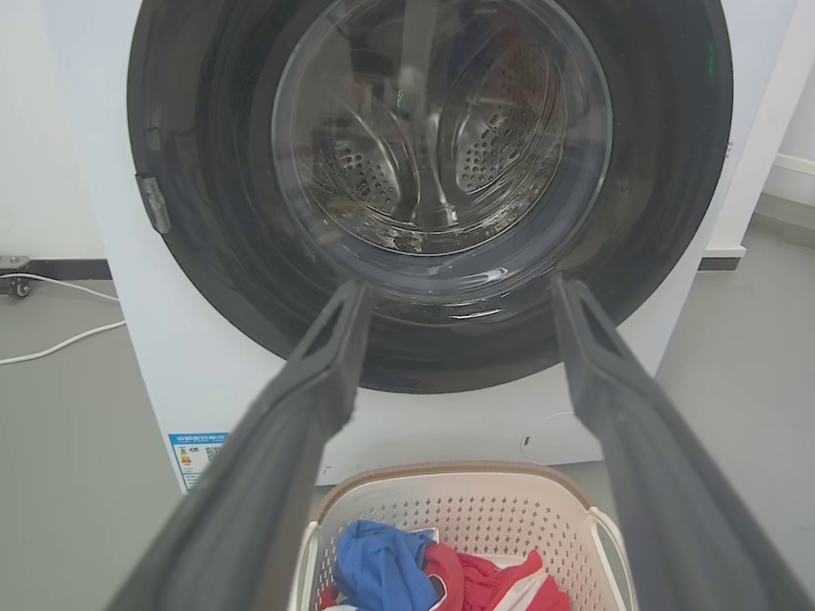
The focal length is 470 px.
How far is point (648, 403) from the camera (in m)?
0.070
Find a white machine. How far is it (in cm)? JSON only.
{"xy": [148, 346], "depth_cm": 46.6}
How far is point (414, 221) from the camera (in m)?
0.499
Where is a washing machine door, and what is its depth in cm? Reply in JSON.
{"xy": [197, 154], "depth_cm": 36.1}
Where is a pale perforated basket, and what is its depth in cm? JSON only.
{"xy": [454, 494], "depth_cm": 54.3}
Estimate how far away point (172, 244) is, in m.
0.386
